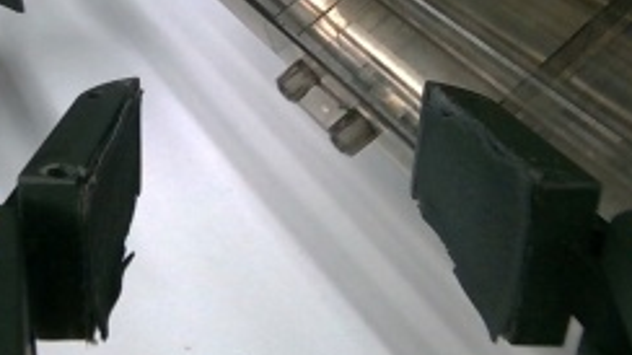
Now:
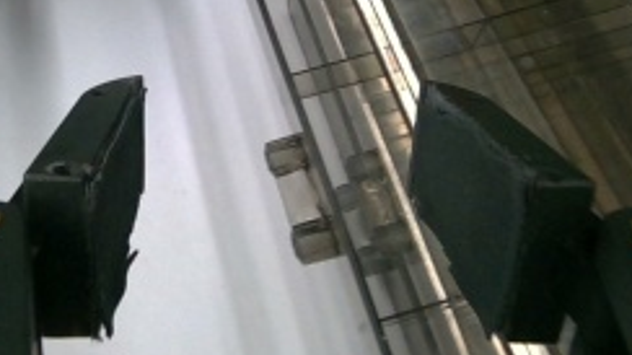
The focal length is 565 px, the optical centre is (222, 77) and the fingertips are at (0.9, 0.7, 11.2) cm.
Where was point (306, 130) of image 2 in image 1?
[306, 52]
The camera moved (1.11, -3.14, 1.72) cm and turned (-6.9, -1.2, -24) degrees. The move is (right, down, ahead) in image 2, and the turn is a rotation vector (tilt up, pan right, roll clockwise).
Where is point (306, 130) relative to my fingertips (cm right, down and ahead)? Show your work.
Match in image 1: (306, 52)
Lens distortion: small
With the camera's turn undone = (306, 52) rotated by (6.9, 1.2, 24) degrees = (336, 24)
Disparity in y = 24 - 130 = -106 px
Pixels from centre = 24 - 77 = -53 px
Depth = (focal length * move down - pixels from centre * move ahead) / disparity = (565 * (-3.14) - (-53) * 1.72) / (-106) = (-1774.1 - (-91.16)) / (-106) = -1682.94 / (-106) = 15.9 cm
Right of the camera = (x - centre x) * depth / focal length = (306 - 222) * 15.9 / 565 = 2.4 cm
Down from the camera = (y - centre y) * depth / focal length = (130 - 77) * 15.9 / 565 = 1.5 cm
From the fingertips = (right, down, depth) - fingertips = (2.4, 1.5, 15.9) - (0.9, 0.7, 11.2) = (1.5, 0.8, 4.7) cm
Would the fingertips close on that exact spot? no
